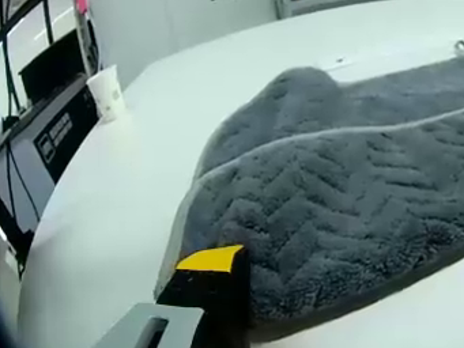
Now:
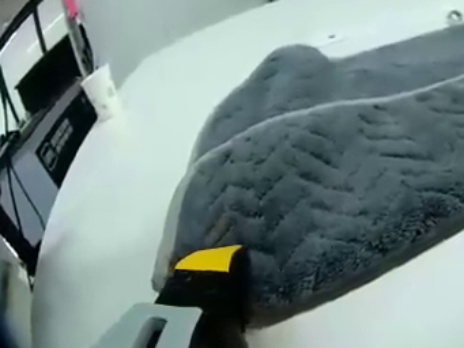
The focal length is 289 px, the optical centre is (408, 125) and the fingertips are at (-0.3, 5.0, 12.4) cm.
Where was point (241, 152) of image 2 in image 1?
[249, 169]
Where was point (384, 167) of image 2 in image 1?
[389, 194]
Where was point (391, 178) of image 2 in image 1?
[396, 205]
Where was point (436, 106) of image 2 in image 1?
[441, 137]
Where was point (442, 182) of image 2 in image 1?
[447, 212]
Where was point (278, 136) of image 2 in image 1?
[286, 158]
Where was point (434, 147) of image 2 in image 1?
[439, 177]
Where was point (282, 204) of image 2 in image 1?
[288, 224]
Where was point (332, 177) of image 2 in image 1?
[339, 201]
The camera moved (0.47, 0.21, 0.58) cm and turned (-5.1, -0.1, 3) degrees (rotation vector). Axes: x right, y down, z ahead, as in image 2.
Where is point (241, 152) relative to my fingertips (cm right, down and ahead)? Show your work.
Same point in image 1: (249, 169)
Lens distortion: too large to triangulate
Estimated depth ≈ 15.7 cm
Right of the camera ≈ -10.3 cm
Down from the camera ≈ 1.6 cm
From the fingertips = (right, down, depth) − fingertips = (-10.3, 1.6, 15.7) − (-0.3, 5.0, 12.4) = (-10.0, -3.4, 3.3) cm
Between the fingers? no
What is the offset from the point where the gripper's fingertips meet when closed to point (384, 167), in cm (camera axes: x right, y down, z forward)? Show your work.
Same point in image 1: (389, 194)
Lens distortion: small
Corrected for the turn = (389, 194) rotated by (5.1, 0.1, -3) degrees = (393, 168)
Shift in x = 393 − 384 = 9 px, too small to triangulate
Estimated depth ≈ 15.5 cm
Right of the camera = (x − centre x) × depth / focal length = (384 − 408) × 15.5 / 289 = -1.3 cm
Down from the camera = (y − centre y) × depth / focal length = (167 − 125) × 15.5 / 289 = 2.3 cm
From the fingertips = (right, down, depth) − fingertips = (-1.3, 2.3, 15.5) − (-0.3, 5.0, 12.4) = (-1.0, -2.7, 3.1) cm
Between the fingers? no
